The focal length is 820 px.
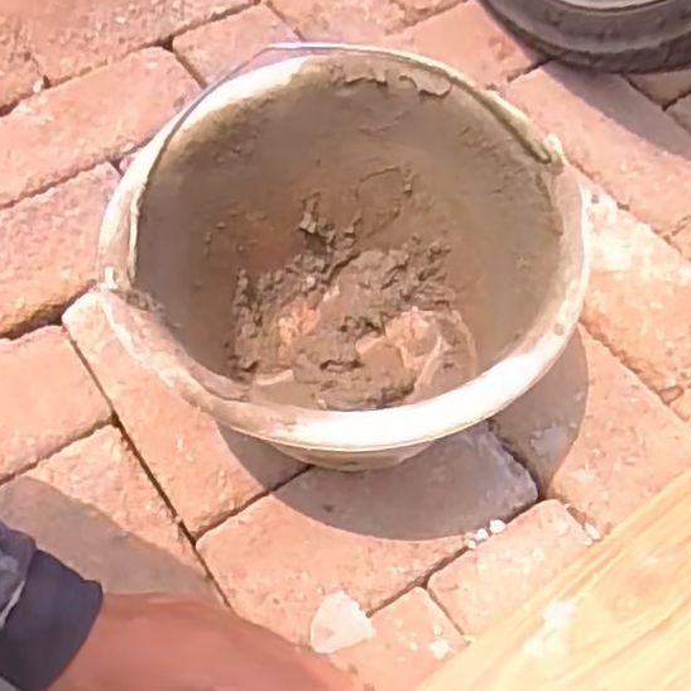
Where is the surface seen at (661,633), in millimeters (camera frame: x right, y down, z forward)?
(182, 166, 462)

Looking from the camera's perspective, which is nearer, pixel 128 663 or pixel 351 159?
pixel 128 663

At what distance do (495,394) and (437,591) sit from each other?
0.173 meters

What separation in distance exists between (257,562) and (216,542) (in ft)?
0.103

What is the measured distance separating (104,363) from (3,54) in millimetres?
345

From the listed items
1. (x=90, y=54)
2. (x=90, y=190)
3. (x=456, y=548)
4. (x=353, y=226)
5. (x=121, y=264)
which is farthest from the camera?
(x=90, y=54)

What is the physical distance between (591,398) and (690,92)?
331 millimetres

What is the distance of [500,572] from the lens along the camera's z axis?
0.501m

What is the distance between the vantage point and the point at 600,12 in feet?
2.166

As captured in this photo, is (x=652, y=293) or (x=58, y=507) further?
(x=652, y=293)

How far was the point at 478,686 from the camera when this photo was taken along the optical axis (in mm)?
454

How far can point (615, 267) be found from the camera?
623mm

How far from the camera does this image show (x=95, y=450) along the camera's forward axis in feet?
1.820

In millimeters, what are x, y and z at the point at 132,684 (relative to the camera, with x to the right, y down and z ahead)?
(-97, 153, 365)

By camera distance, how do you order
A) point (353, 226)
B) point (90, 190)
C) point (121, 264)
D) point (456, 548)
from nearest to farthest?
point (121, 264) → point (456, 548) → point (353, 226) → point (90, 190)

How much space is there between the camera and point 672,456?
21.04 inches

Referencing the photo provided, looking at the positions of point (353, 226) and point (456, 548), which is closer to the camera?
point (456, 548)

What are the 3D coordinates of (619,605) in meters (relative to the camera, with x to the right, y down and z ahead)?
(0.162, 0.153, 0.474)

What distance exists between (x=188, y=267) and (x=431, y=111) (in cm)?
17.7

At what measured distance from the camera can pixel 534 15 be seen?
28.62 inches

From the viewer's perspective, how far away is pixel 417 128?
52.5 cm

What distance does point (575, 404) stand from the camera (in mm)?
561

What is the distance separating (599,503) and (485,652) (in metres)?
0.127
